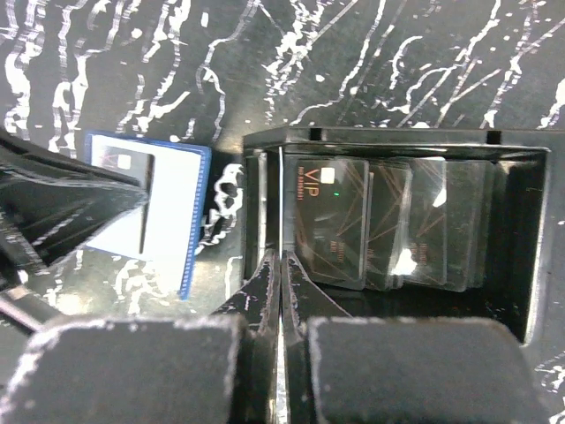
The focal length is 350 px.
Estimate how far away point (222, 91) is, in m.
0.272
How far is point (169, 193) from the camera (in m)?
0.278
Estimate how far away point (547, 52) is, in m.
0.229
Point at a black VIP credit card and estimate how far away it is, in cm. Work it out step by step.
Pixel: (332, 185)
Edges: (330, 284), (332, 158)
Size in the image = sqrt((332 - 330)^2 + (284 - 158)^2) = 126 px
Real size ≈ 9.1 cm
Depth = focal length * real size / size in the image = 350 * 9.1 / 126 = 25.3 cm
